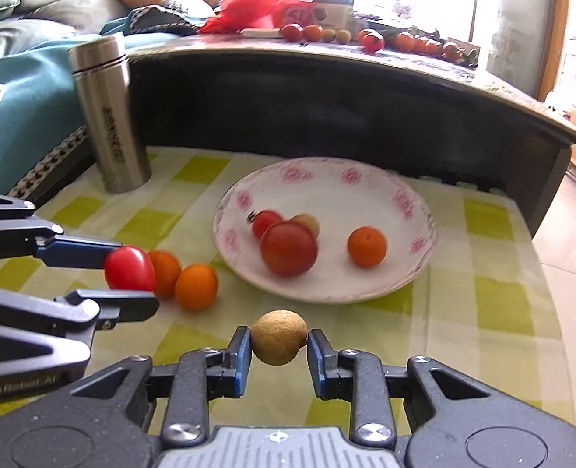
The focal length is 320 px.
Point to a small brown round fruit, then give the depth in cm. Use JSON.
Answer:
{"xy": [278, 338], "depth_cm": 12.9}

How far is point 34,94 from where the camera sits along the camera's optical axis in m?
0.293

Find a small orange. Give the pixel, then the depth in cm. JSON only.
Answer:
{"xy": [367, 246], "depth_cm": 24.2}

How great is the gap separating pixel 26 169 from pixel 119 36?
0.661ft

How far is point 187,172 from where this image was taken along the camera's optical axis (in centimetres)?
37.7

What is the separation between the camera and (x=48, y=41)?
44.8cm

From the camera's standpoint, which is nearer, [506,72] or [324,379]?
[324,379]

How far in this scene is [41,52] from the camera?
1.074 feet

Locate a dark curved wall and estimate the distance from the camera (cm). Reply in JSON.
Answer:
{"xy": [341, 100], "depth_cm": 32.8}

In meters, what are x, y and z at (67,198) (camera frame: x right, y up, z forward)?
(-0.279, 0.051, 0.346)

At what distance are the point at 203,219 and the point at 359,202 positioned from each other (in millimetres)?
150

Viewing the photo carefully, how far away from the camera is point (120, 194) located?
13.72 inches

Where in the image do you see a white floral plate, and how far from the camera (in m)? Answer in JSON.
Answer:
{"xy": [406, 201], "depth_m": 0.283}

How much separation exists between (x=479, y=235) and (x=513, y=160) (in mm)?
118

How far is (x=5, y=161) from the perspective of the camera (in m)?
0.270

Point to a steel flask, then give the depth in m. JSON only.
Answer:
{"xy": [111, 114], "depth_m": 0.290}

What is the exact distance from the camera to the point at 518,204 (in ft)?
1.109

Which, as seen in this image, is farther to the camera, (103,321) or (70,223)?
(70,223)

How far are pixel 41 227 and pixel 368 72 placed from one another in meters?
0.308

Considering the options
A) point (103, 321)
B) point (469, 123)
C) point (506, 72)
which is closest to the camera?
point (103, 321)

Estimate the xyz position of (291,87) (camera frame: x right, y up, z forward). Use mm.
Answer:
(5, 160, 331)

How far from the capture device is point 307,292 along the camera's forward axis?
23.1cm

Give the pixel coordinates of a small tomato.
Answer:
[265,222]
